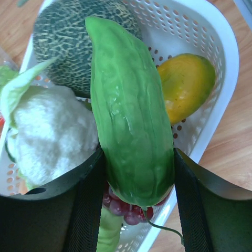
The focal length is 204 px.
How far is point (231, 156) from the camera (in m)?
0.250
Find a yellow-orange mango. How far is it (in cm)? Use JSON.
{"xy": [186, 87], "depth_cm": 19.7}
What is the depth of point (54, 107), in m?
0.164
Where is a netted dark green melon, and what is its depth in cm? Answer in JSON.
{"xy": [63, 26], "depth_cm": 17.9}
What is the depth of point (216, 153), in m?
0.257
